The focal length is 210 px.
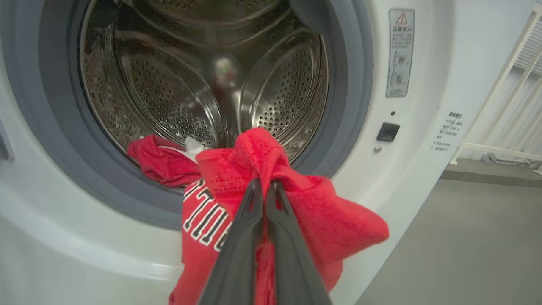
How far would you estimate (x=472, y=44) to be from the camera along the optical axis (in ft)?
0.598

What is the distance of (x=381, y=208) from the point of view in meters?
0.260

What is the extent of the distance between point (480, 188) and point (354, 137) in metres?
1.459

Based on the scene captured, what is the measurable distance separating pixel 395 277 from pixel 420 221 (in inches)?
14.09

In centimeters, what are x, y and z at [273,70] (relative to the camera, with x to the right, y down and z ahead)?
(0.7, -16.6, 44.6)

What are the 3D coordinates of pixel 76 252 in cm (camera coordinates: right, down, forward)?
(-22.0, 11.9, 22.1)

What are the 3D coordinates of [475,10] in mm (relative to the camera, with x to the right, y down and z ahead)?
(181, -121, 169)

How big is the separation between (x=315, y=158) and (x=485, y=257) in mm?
905

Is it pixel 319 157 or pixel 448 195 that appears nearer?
pixel 319 157

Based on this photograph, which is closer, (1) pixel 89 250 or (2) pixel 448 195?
(1) pixel 89 250

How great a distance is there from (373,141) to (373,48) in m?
0.099

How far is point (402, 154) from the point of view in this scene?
9.43 inches

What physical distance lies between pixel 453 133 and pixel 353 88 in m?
0.134

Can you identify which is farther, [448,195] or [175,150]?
[448,195]

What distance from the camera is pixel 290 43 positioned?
0.418 m

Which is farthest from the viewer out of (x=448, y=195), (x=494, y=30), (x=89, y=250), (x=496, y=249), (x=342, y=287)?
(x=448, y=195)

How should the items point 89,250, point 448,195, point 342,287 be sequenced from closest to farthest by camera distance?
point 89,250
point 342,287
point 448,195

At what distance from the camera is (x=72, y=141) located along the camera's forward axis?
18.8 centimetres

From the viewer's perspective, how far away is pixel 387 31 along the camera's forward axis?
183mm

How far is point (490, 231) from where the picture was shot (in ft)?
2.656

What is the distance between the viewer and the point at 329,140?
0.231 metres

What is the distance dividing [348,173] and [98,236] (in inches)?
11.84

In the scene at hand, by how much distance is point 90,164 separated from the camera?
0.652 feet
